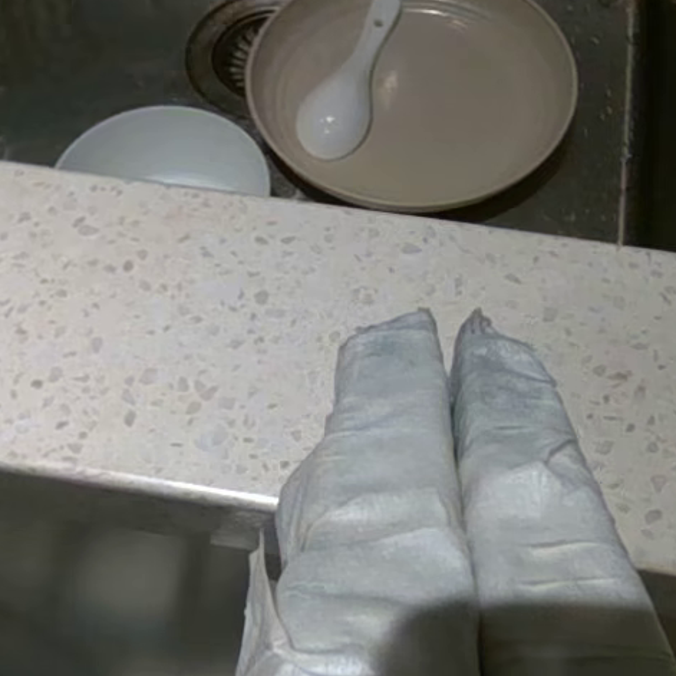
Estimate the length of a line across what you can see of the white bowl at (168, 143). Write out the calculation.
True size ≈ 10.7 cm
Opposite edges: (83, 133), (263, 156)
Size in pixels = sqrt((263 - 83)^2 + (156 - 133)^2) = 181 px
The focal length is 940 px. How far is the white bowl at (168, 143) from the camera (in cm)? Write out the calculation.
Depth = focal length * true size / size in pixels = 940 * 10.7 / 181 = 55.6 cm
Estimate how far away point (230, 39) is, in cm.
63.5
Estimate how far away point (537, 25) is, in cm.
61.3
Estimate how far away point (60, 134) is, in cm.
61.1
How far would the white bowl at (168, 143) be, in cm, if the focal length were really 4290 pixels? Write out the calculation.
Depth = focal length * true size / size in pixels = 4290 * 10.7 / 181 = 253.6 cm
